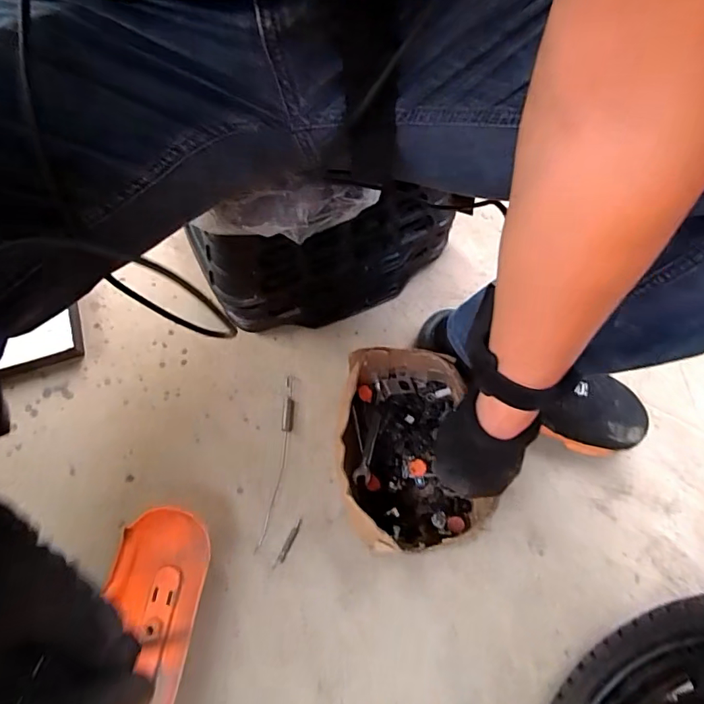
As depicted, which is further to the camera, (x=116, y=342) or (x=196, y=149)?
(x=116, y=342)

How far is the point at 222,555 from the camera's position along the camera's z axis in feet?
1.763

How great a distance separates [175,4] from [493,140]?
0.658ft

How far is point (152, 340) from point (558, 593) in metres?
0.574

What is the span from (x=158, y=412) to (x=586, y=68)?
22.02 inches

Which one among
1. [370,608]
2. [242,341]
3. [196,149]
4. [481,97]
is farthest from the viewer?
[242,341]

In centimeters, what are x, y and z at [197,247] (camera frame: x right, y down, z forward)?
(-16.9, -11.4, 51.6)

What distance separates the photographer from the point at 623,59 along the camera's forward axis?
17.3 cm

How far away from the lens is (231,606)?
526 millimetres

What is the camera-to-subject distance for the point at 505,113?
0.922 ft

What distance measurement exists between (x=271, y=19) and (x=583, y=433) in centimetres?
49.8

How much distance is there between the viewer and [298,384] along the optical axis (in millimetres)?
598

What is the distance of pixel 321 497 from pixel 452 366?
21.7 centimetres

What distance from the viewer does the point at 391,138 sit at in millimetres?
324

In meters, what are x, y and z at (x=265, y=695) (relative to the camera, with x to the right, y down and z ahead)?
(-0.093, 0.368, 0.505)

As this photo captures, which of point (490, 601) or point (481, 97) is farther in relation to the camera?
point (490, 601)

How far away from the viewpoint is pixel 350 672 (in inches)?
19.69

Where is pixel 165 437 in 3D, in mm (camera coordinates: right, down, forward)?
(-231, 106, 583)

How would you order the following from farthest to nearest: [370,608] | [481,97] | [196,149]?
[370,608] > [196,149] > [481,97]

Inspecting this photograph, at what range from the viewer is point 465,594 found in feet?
1.708

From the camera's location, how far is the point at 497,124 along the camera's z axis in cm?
28.8

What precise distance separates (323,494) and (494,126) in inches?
16.69

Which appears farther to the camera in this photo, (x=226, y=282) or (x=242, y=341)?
(x=242, y=341)
